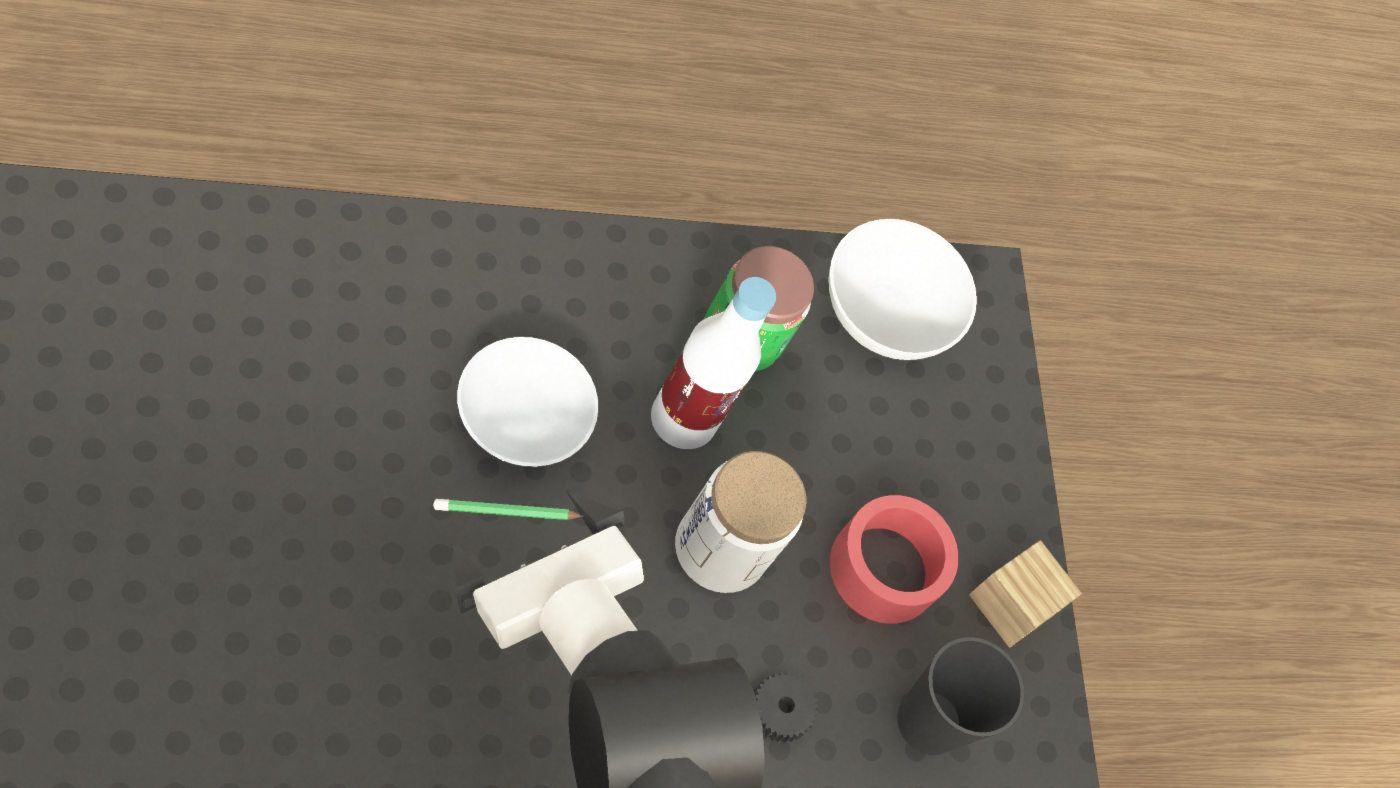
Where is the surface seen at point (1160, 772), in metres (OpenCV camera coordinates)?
(0.570, 0.468, 2.319)

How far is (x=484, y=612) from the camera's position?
135.9 centimetres

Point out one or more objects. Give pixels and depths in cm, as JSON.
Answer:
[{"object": "bowl", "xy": [901, 289], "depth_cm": 175.4}, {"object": "cube", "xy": [1025, 593], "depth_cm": 158.9}]

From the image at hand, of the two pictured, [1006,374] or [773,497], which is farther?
[1006,374]

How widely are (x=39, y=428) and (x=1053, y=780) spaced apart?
2.894 feet

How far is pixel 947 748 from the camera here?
153.1 centimetres

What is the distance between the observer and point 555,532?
61.65 inches

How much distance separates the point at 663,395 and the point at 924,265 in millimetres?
312

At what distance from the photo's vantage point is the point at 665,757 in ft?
4.021

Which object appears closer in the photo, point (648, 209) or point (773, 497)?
point (773, 497)

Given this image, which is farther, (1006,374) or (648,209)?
(648,209)

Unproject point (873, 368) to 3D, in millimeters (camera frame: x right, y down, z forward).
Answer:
(159, -23, 1714)

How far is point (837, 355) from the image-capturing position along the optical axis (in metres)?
1.710

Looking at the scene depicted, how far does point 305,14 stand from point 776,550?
129.6 cm

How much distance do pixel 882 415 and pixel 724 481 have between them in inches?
10.27

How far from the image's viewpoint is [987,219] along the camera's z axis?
2.616 metres

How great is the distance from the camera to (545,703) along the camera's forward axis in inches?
59.09

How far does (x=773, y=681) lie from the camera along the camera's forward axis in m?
1.539
